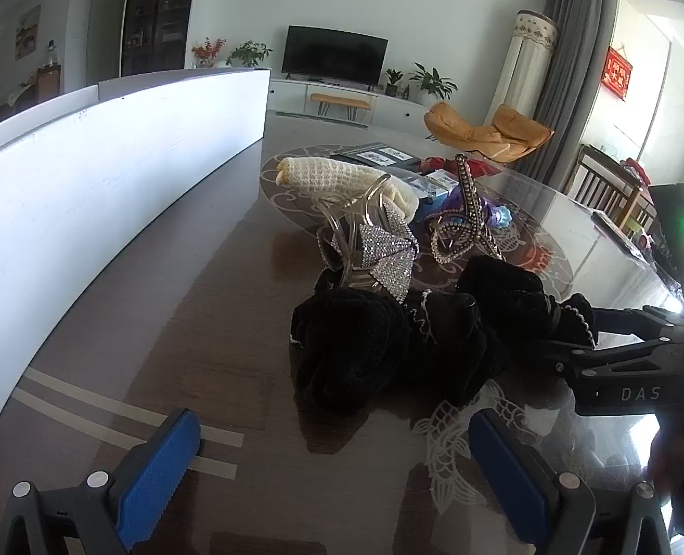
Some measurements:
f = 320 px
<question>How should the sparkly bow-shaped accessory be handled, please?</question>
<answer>Please grip it gently and avoid squeezing or scraping the sparkly decoration, as it could bend or come loose.</answer>
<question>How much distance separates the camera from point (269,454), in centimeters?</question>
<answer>9.8</answer>
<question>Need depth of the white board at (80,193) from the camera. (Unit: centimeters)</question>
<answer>11.8</answer>
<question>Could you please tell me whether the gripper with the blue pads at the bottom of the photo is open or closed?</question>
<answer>It is open, with its two blue pads spread well apart.</answer>
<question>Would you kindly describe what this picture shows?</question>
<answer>A gripper reaches over a shiny table holding soft black items, sparkly hair accessories and a rolled cream cloth, with a second gripper at the right and a living room with a television behind.</answer>
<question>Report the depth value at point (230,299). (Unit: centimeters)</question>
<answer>15.4</answer>
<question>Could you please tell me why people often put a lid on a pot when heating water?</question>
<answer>A lid traps heat and steam, so the water boils sooner and uses less energy.</answer>
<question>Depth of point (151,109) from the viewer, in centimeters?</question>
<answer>15.4</answer>
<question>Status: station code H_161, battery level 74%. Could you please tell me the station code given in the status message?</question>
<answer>The station code is H_161.</answer>
